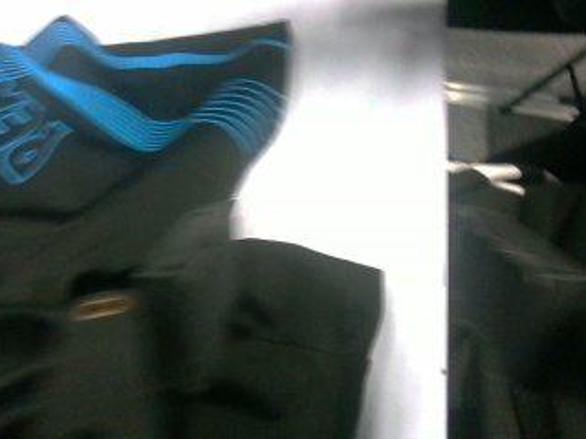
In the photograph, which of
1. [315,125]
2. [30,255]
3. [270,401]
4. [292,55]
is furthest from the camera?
[292,55]

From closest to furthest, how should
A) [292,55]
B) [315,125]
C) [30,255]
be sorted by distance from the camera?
[30,255], [315,125], [292,55]

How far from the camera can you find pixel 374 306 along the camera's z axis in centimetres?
16.2

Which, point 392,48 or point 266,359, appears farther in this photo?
point 392,48

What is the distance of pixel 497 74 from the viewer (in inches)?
44.12

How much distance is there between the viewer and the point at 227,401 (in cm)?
14.0

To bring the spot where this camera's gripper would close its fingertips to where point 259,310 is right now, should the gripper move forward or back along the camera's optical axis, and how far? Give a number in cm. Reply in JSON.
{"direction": "forward", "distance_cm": 5.2}

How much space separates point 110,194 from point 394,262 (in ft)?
0.475

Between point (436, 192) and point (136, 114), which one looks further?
point (136, 114)

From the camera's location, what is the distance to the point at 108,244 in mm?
184

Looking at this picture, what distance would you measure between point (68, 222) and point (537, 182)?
0.287 m

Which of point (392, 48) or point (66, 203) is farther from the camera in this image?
point (392, 48)

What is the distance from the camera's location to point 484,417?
15.2 cm

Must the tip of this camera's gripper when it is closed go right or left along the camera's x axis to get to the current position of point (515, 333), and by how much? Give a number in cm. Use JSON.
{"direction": "right", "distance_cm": 2.6}

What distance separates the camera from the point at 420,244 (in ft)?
0.604

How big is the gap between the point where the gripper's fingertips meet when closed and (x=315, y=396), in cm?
6.5

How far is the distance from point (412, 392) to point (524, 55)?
1.329 metres

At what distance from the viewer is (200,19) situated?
0.312 metres

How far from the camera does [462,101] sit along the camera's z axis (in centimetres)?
107.7

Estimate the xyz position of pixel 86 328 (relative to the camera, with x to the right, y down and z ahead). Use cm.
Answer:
(-3.2, 1.7, 6.2)

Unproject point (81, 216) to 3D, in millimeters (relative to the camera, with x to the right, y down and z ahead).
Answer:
(-103, -1, 195)

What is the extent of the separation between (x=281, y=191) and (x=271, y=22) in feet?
0.543

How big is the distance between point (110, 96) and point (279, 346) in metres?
0.193

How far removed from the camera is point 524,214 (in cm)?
23.5

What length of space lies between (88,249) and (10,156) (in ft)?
0.293

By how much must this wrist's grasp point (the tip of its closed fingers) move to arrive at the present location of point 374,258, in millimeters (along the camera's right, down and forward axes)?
(23, 12, 69)

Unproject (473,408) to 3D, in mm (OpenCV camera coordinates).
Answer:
(71, 75, 154)
